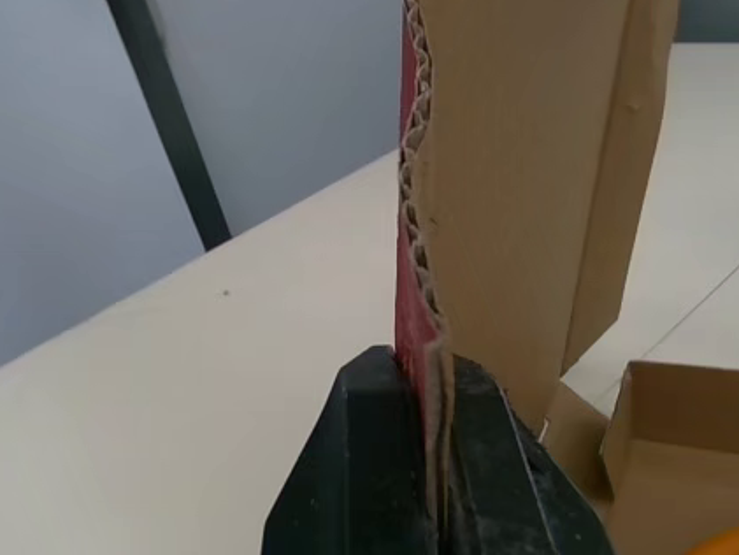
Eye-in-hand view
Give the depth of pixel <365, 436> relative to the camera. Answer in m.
0.069 m

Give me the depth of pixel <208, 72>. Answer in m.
0.796 m

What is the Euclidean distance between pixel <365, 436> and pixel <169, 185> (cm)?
76.8 cm

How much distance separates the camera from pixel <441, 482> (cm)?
6.6 cm

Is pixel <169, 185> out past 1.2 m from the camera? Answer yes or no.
no

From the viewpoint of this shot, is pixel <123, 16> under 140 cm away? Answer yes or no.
yes

